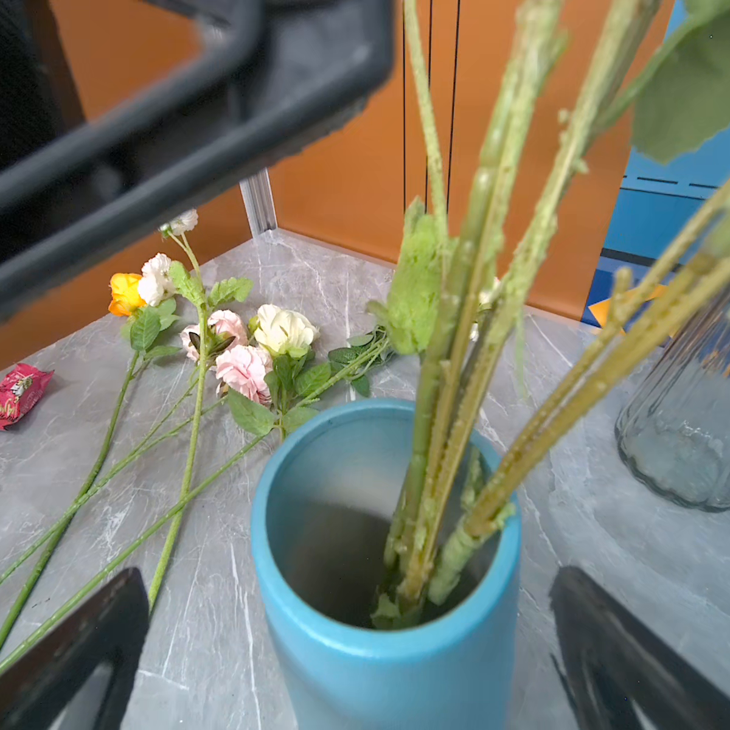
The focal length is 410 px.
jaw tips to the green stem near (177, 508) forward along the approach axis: 193 mm
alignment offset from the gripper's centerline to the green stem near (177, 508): left: 140 mm, down: 177 mm
